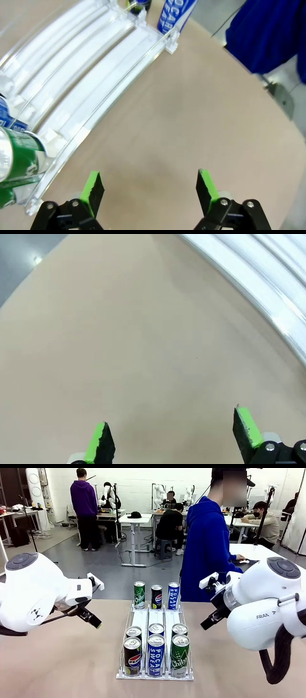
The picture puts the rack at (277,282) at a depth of 0.231 metres.
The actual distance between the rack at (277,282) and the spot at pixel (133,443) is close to 0.254 metres.
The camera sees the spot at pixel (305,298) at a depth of 0.221 metres.
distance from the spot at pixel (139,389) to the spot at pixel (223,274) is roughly 0.167 metres
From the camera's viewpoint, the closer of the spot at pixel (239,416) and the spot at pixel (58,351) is the spot at pixel (239,416).
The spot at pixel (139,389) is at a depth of 0.255 metres.
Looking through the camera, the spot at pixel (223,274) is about 0.250 metres away.
